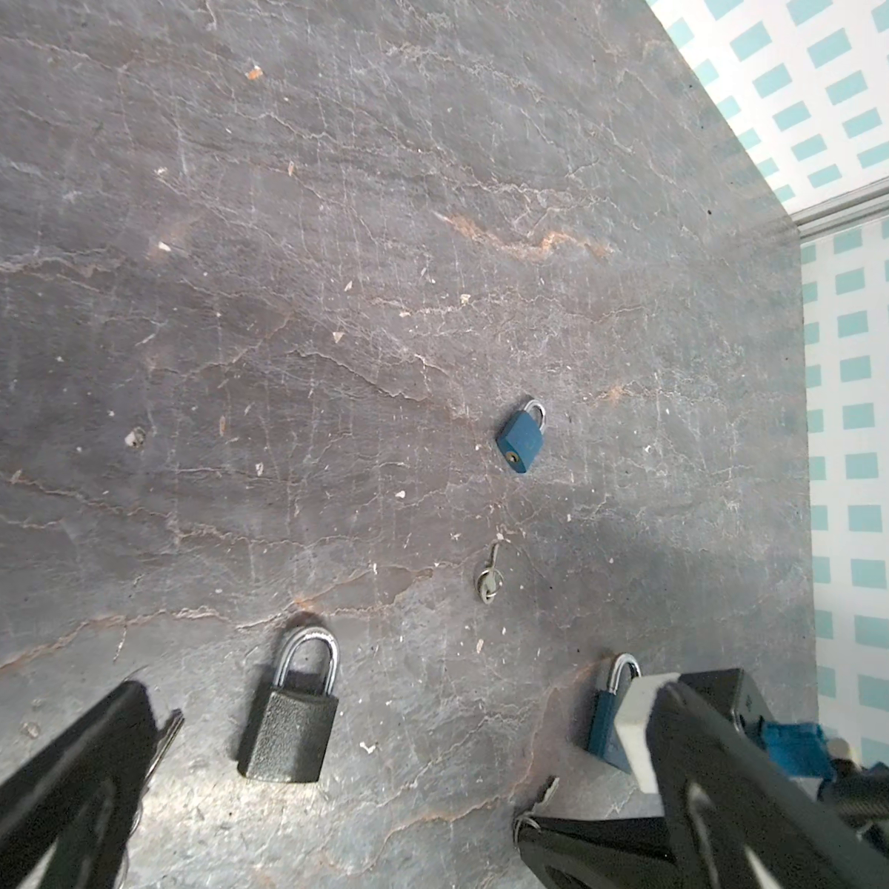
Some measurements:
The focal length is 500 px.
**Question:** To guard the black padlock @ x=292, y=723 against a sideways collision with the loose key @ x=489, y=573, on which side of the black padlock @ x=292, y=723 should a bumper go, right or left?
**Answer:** right

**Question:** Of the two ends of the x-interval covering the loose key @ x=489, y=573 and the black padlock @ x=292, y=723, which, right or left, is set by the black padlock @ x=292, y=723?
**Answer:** left

